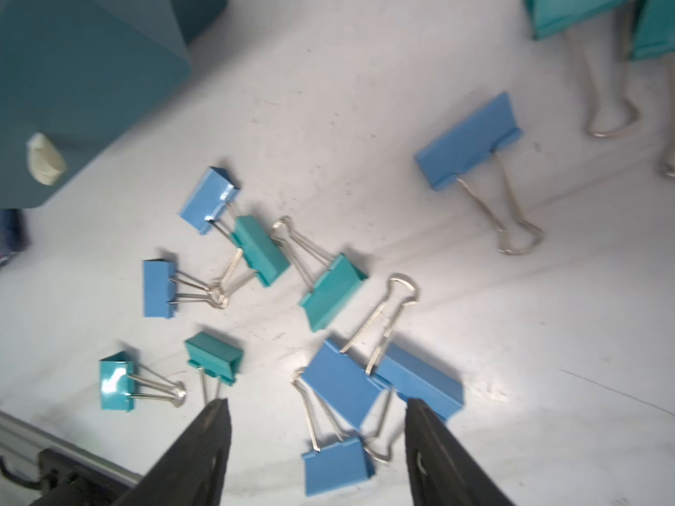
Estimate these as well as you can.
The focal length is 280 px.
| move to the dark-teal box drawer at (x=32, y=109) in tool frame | Left by 14 centimeters, up by 8 centimeters, forward by 9 centimeters |
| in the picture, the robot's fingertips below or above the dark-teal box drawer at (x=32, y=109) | Below |
